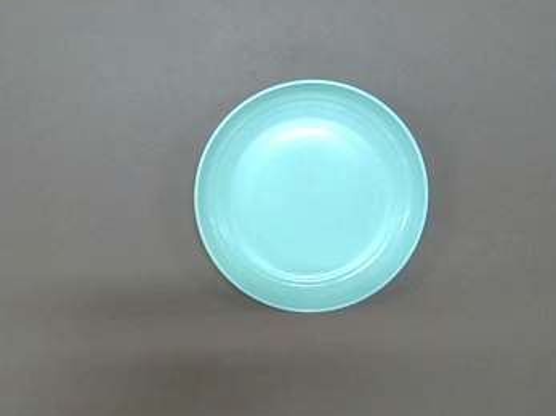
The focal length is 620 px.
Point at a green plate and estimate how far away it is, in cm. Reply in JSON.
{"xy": [311, 178], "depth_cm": 53.8}
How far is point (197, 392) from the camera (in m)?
0.571
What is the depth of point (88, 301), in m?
0.562
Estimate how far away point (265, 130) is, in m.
0.528
